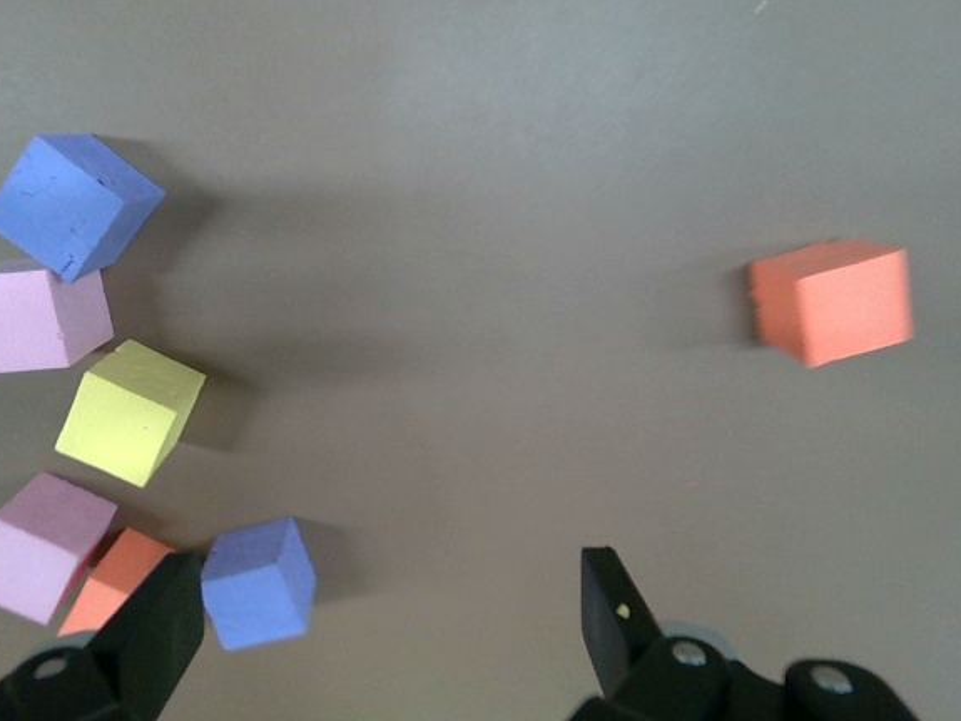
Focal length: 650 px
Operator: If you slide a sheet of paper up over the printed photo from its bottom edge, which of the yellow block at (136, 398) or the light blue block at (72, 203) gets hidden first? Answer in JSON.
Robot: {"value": "the yellow block"}
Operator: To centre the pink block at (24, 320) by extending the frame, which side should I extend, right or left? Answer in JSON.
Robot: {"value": "left"}
